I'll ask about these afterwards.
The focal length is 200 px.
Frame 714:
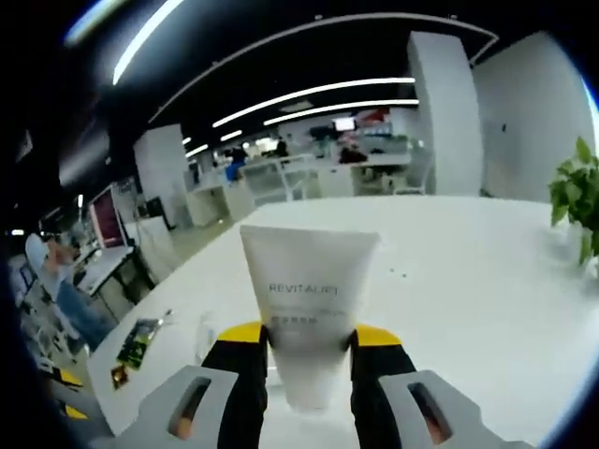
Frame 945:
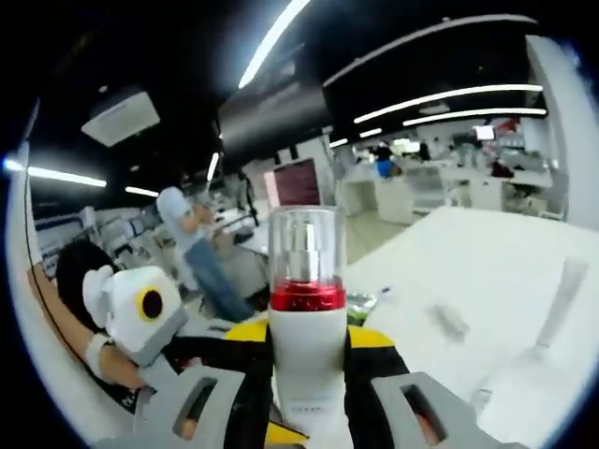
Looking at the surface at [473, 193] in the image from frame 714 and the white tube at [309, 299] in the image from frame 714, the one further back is the surface at [473, 193] in the image from frame 714.
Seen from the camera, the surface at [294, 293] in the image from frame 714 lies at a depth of 8 centimetres.
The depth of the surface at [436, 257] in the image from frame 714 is 41 centimetres.
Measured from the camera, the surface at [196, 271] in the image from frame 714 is 56 centimetres away.
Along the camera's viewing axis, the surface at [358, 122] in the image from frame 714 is 413 centimetres out.
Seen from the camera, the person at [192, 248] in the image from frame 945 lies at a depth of 111 centimetres.
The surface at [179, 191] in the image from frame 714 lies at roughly 363 centimetres from the camera.
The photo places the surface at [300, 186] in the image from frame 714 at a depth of 207 centimetres.
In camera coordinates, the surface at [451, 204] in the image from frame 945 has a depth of 159 centimetres.
